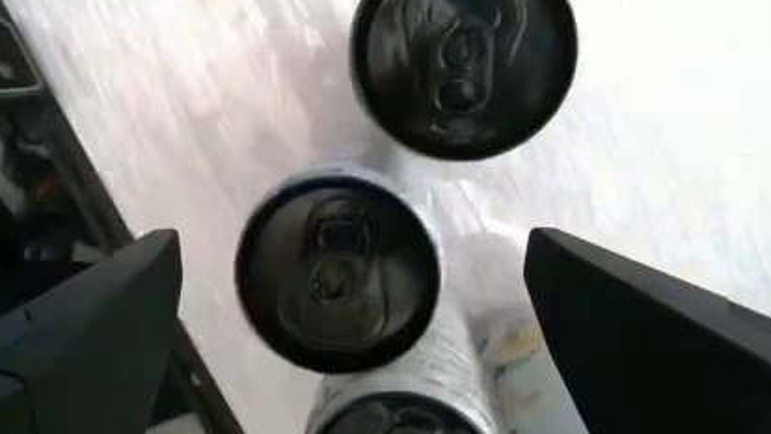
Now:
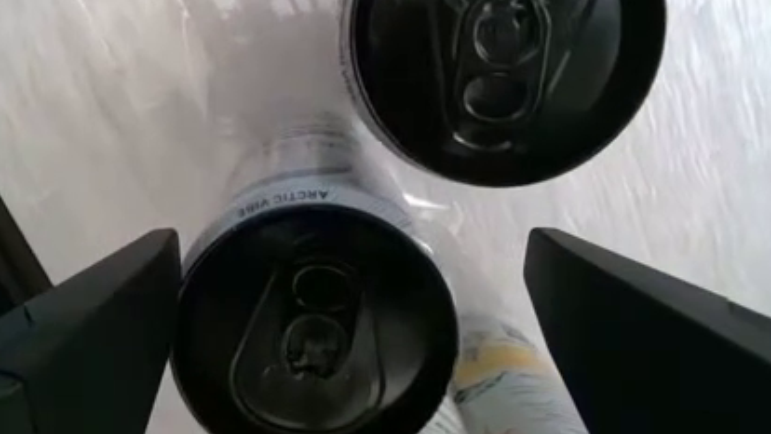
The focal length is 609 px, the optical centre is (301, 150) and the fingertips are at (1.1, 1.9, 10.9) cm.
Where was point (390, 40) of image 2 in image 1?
[381, 60]
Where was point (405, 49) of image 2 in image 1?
[392, 66]
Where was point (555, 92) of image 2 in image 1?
[500, 89]
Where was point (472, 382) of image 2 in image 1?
[511, 358]
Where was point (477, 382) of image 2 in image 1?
[515, 358]
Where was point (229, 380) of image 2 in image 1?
[278, 308]
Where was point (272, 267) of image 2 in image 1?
[305, 222]
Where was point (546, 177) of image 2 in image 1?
[500, 151]
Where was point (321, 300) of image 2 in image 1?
[339, 246]
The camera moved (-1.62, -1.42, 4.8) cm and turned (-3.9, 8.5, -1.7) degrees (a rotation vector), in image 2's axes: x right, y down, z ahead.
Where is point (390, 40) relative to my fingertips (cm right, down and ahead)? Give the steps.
Same point in image 1: (381, 60)
Lens distortion: small
Without the rotation = (381, 60) rotated by (3.9, -8.5, 1.7) degrees = (294, 19)
Shift in x = 294 - 390 = -96 px
Pixels from centre = 294 - 301 = -7 px
Depth = (focal length · move right - pixels from centre · move ahead) / shift = (609 · (-1.62) - (-7) · 4.8) / (-96) = (-986.58 - (-33.6)) / (-96) = -952.98 / (-96) = 9.9 cm
Right of the camera = (x - centre x) · depth / focal length = (390 - 301) · 9.9 / 609 = 1.4 cm
Down from the camera = (y - centre y) · depth / focal length = (40 - 150) · 9.9 / 609 = -1.8 cm
From the fingertips = (right, down, depth) - fingertips = (1.4, -1.8, 9.9) - (1.1, 1.9, 10.9) = (0.3, -3.7, -1.0) cm
If I closed now, would that point be between the fingertips? no
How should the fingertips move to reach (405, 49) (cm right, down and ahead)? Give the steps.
Same point in image 1: (392, 66)
Lens distortion: small
Without the rotation = (392, 66) rotated by (3.9, -8.5, 1.7) degrees = (305, 26)
Shift in x = 305 - 405 = -100 px
Pixels from centre = 305 - 301 = 4 px
Depth = (focal length · move right - pixels from centre · move ahead) / shift = (609 · (-1.62) - 4 · 4.8) / (-100) = (-986.58 - 19.2) / (-100) = -1005.78 / (-100) = 10.1 cm
Right of the camera = (x - centre x) · depth / focal length = (405 - 301) · 10.1 / 609 = 1.7 cm
Down from the camera = (y - centre y) · depth / focal length = (49 - 150) · 10.1 / 609 = -1.7 cm
From the fingertips = (right, down, depth) - fingertips = (1.7, -1.7, 10.1) - (1.1, 1.9, 10.9) = (0.6, -3.6, -0.8) cm
If I closed now, would that point be between the fingertips? no
